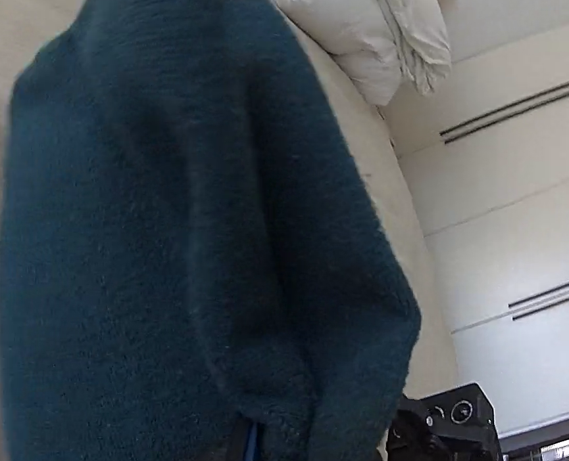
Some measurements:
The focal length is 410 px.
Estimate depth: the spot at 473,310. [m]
The depth is 1.639 m.

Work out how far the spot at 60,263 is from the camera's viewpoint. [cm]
Maybe 13.4 cm.

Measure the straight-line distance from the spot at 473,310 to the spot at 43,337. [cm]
About 180.2 cm.

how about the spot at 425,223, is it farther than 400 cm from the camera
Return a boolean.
False

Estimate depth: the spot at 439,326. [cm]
Estimated at 95.0 cm.

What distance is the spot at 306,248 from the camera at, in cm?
About 11.0 cm from the camera.

